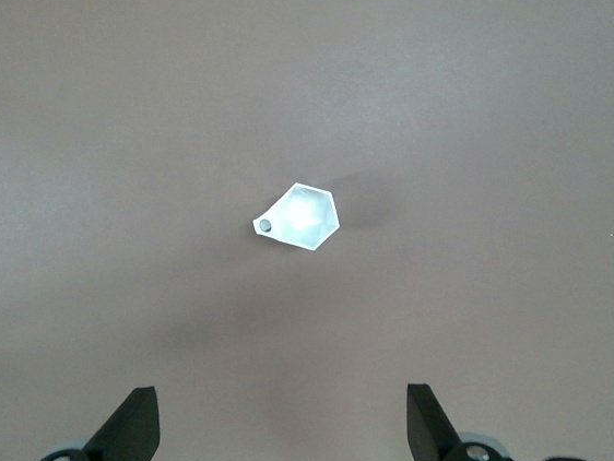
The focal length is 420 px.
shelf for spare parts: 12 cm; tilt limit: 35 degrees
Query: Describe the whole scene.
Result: A pale, whitish object with an angular outline and a small round hole or spot near one end sits on a plain grey-brown surface. Two dark gripper fingers reach in from the bottom edge, and the rest of the surface looks mostly empty.
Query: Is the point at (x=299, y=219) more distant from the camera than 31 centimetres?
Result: Yes.
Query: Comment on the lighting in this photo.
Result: The lighting is soft and somewhat dim, with faint shadows and gentle glare on the surface.
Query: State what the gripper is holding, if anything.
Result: Nothing; it's empty.
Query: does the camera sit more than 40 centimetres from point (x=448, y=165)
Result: Yes.
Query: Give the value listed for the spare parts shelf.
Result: The value for the spare parts shelf is 12 cm.
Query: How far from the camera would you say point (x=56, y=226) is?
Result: About 65.5 centimetres.
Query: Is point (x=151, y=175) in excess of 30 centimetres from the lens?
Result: Yes.
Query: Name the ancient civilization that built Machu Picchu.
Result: The Inca
